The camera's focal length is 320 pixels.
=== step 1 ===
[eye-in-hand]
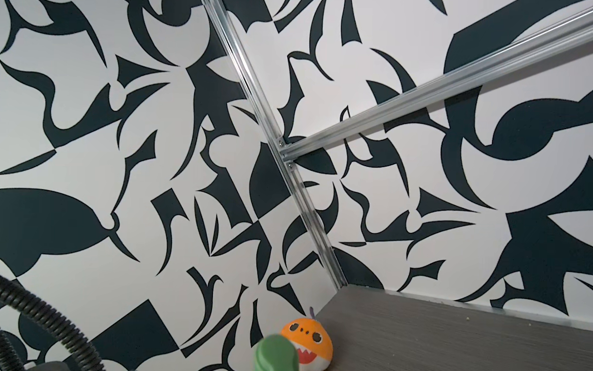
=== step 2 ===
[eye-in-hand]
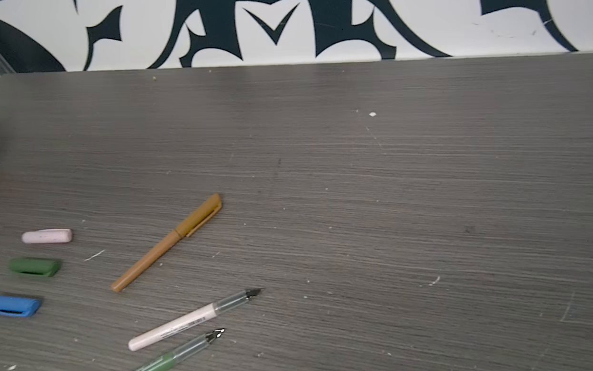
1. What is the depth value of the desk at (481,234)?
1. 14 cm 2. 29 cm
2
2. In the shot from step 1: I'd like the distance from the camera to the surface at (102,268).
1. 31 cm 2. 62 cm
2
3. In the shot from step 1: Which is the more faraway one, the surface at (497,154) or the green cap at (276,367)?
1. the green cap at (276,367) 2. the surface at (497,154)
2
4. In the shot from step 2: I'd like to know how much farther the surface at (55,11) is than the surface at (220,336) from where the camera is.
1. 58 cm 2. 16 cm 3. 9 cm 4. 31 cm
4
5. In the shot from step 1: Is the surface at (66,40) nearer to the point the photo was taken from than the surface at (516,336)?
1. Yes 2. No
2
